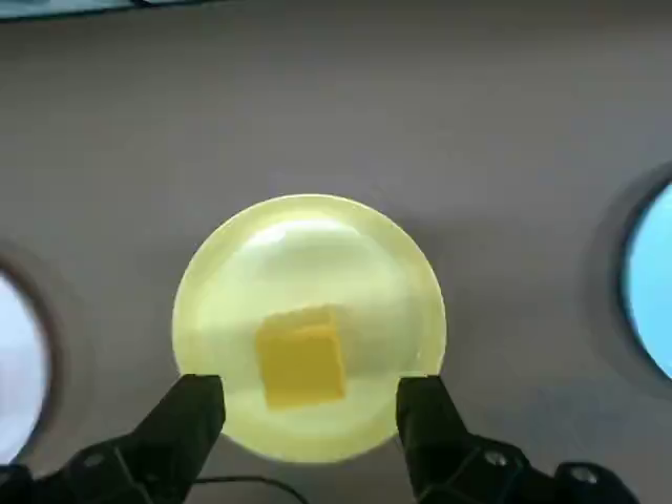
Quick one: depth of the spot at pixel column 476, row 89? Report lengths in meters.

~0.287 m

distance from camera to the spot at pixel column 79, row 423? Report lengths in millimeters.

~290 mm

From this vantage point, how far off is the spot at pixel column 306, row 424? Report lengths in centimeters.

~28.8 cm

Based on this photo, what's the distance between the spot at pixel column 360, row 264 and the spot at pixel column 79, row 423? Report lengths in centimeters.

~23.3 cm

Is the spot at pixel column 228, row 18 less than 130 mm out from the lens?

no

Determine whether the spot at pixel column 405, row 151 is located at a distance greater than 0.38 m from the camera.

no

